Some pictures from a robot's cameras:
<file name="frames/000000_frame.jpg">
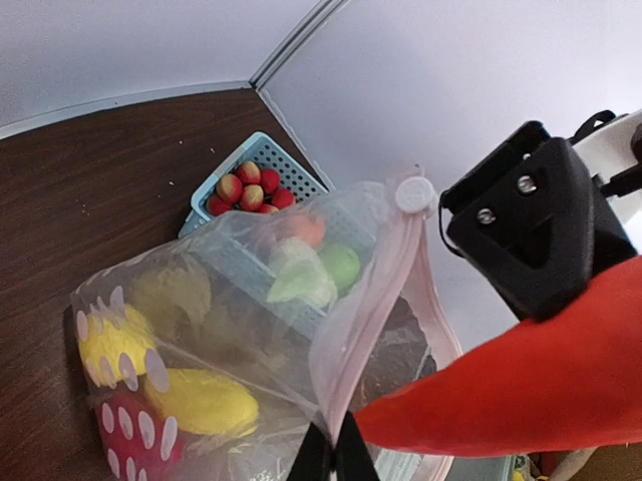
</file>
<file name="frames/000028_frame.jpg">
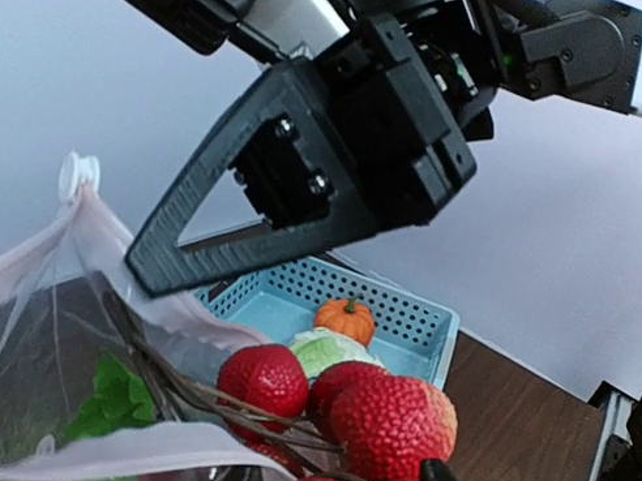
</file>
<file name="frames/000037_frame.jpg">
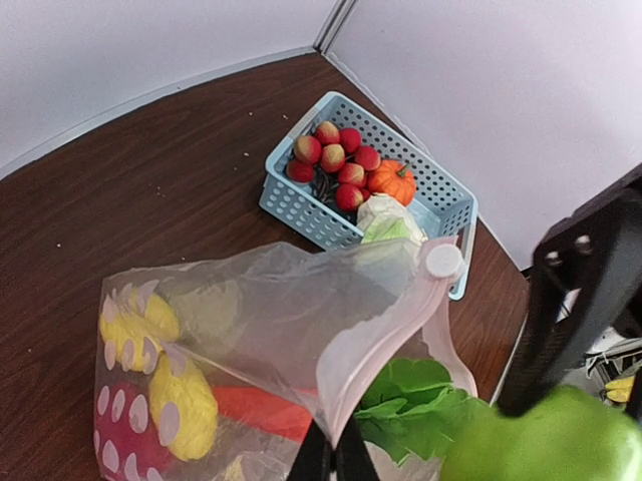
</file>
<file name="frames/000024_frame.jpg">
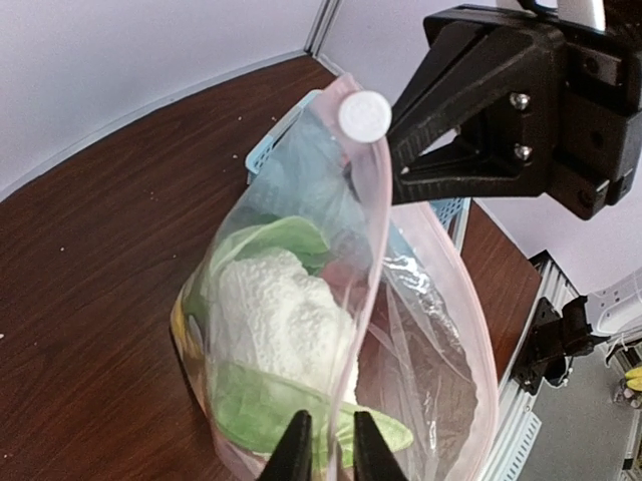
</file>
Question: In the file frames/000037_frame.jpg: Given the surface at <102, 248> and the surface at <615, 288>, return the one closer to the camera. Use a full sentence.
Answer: In the depth comparison of the surface at <102, 248> and the surface at <615, 288>, the closer one is the surface at <615, 288>.

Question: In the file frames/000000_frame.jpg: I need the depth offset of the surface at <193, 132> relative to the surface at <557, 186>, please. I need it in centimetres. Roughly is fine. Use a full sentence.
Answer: The extra depth of the surface at <193, 132> over the surface at <557, 186> is 42 cm.

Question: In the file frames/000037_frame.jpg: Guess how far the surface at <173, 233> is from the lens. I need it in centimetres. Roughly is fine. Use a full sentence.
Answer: The estimated depth of the surface at <173, 233> from the camera is 37 cm.

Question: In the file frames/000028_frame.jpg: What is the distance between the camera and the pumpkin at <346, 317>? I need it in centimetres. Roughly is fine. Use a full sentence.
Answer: The pumpkin at <346, 317> lies at roughly 54 cm from the camera.

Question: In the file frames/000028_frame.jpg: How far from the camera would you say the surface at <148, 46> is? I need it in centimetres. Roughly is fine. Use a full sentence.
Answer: The z-distance from the camera to the surface at <148, 46> is 56 cm.

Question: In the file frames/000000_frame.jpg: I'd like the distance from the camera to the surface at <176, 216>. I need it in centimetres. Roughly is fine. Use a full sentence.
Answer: The surface at <176, 216> lies at roughly 43 cm from the camera.

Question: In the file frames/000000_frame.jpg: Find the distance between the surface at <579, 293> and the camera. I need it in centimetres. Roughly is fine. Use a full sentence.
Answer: The estimated depth of the surface at <579, 293> from the camera is 6 cm.

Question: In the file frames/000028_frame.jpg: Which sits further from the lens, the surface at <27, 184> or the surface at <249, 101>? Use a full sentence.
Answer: As for the surface at <249, 101> and the surface at <27, 184>, the farther away is the surface at <27, 184>.

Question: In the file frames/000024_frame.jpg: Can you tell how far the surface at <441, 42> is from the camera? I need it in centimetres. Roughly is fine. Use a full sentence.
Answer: The surface at <441, 42> is at a depth of 11 cm.

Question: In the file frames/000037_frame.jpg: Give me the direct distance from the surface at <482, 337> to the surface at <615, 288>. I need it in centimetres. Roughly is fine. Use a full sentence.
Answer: The vector from the surface at <482, 337> to the surface at <615, 288> has a length of 49 cm.

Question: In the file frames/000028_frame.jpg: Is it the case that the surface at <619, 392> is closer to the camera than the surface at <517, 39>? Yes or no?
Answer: No.

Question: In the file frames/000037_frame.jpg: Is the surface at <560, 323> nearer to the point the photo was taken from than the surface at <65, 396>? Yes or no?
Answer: Yes.

